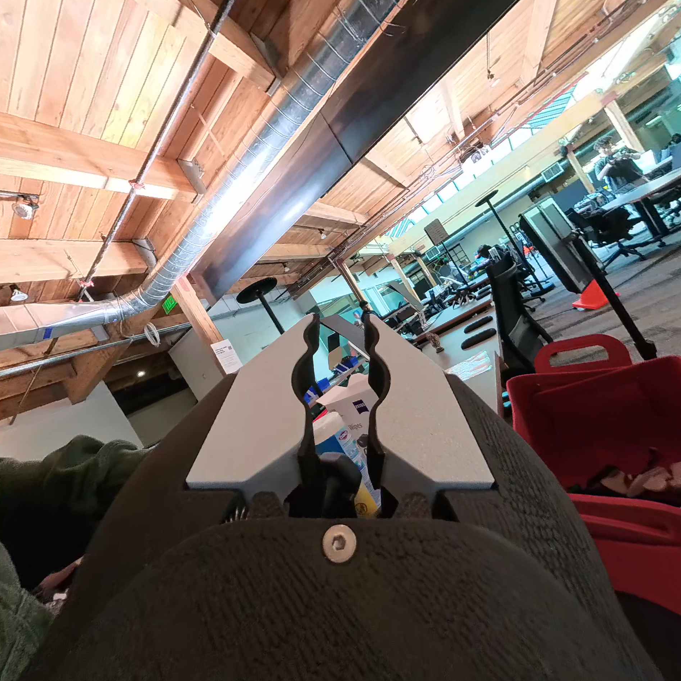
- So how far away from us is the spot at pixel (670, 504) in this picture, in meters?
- 0.550 meters
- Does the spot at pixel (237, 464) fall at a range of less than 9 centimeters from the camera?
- yes
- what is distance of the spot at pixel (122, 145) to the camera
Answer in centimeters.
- 246.5 centimeters
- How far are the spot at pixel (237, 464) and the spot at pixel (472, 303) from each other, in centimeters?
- 271.9 centimeters
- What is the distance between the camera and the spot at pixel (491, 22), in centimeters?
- 194.3 centimeters
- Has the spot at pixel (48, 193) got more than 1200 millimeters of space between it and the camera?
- yes
